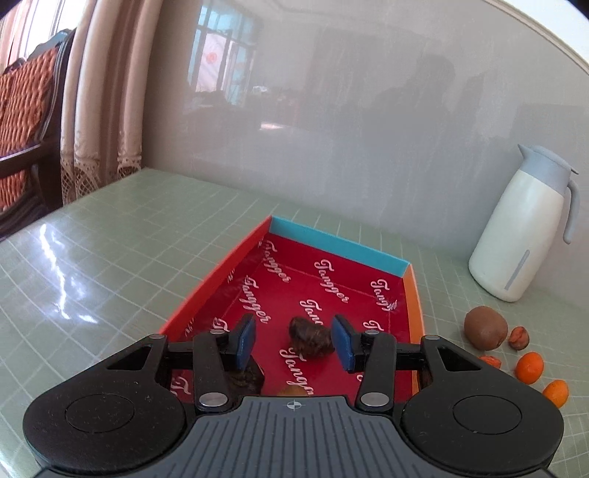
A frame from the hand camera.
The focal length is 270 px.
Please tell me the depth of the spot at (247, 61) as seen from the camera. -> The picture puts the spot at (247, 61) at a depth of 41.5 cm.
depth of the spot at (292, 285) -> From the viewpoint of this photo, the spot at (292, 285) is 29.2 cm away.
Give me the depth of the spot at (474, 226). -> Relative to the camera, the spot at (474, 226) sits at a depth of 44.1 cm.
